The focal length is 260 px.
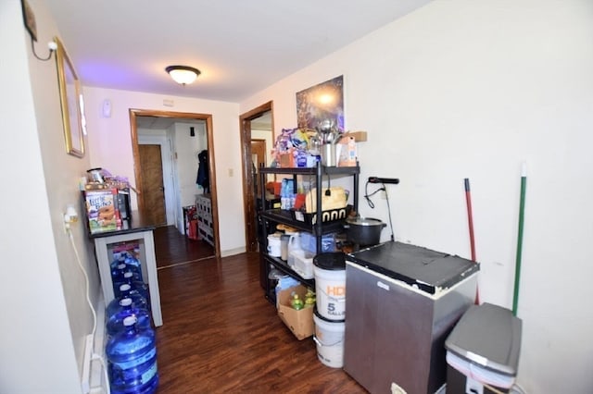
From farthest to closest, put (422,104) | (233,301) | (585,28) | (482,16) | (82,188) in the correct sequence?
(233,301), (82,188), (422,104), (482,16), (585,28)

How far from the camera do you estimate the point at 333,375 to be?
1.61 meters

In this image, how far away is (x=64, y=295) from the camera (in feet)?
3.63

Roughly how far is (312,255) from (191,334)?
112 centimetres

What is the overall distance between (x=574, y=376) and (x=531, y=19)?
158 centimetres

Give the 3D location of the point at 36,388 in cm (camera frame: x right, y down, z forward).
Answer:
(-107, 79, 108)

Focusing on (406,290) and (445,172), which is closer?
(406,290)

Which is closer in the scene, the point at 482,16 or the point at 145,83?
the point at 482,16

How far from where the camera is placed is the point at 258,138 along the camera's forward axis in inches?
230

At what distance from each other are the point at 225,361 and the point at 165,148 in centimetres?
508

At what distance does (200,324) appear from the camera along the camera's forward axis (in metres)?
2.17

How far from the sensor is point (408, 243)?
1744mm

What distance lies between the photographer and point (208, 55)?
2.13m

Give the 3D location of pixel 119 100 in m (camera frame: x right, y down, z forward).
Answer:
(-2.07, -1.13, 3.08)

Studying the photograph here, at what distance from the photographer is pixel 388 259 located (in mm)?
1453

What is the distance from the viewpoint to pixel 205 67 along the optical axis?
240 centimetres

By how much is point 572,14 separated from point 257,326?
99.5 inches

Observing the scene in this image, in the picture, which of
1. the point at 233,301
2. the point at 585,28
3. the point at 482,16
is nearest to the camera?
the point at 585,28

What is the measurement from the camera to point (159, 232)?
5.34 m

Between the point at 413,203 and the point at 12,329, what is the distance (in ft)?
6.67

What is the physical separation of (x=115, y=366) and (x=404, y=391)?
61.1 inches

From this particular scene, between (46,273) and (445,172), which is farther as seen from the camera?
(445,172)

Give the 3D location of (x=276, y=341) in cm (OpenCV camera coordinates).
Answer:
(-15, 107, 193)
